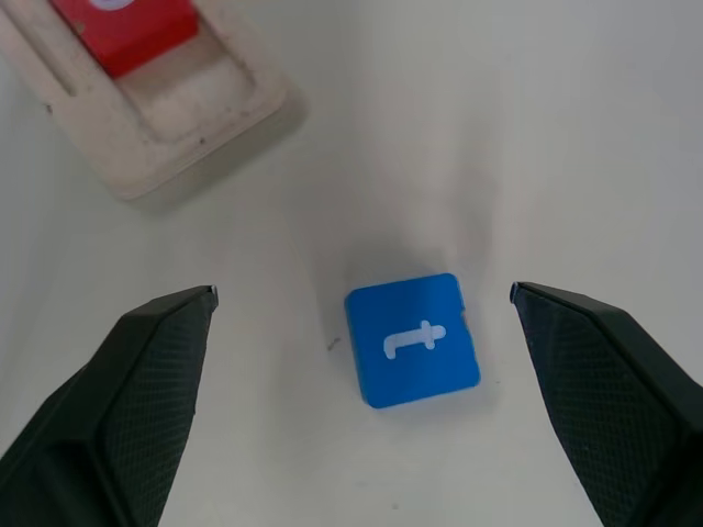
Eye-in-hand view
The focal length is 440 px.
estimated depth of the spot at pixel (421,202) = 146 mm
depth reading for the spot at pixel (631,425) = 63 mm
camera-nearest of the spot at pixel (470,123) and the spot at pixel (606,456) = the spot at pixel (606,456)
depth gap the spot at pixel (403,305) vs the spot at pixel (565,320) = 42 mm
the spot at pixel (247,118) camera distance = 136 mm
